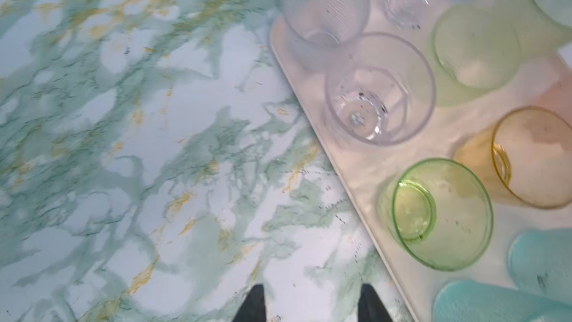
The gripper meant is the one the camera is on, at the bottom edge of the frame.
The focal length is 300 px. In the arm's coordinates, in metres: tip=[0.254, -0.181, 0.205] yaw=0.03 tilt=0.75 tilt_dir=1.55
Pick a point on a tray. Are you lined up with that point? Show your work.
Tray: pixel (372, 177)
Spot straight below the gripper: (297, 247)
Offset right in the picture ≈ 0.074 m
Offset up in the picture ≈ 0.061 m
Picture right, in the arm's axes = (cos(yaw), sin(yaw)) = (cos(0.03), sin(0.03)) = (1.000, 0.030)
Picture up, in the arm's axes = (-sin(yaw), cos(yaw)) = (-0.030, 1.000)
Move = offset right × picture right + offset up × picture up = 0.074 × (1.000, 0.030) + 0.061 × (-0.030, 1.000) = (0.072, 0.063) m
Goal = tip + move = (0.254, -0.181) + (0.072, 0.063) = (0.326, -0.118) m
Length of the move = √(0.072² + 0.063²) = 0.096 m
Lined up (within 0.02 m)? 0.096 ≥ 0.02, so no
